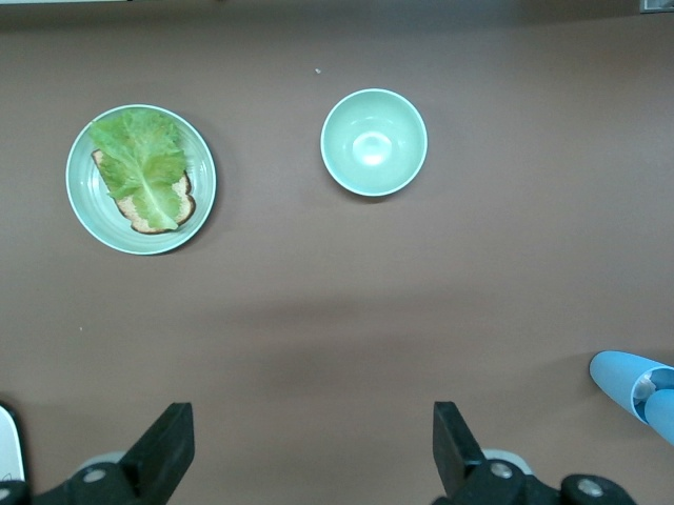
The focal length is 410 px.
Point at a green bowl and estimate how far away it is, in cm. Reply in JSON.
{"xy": [373, 136], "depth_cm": 55.5}
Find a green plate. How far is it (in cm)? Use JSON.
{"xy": [97, 210], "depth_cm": 55.6}
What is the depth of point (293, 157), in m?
0.570
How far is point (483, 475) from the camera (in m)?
0.103
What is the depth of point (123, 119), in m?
0.531
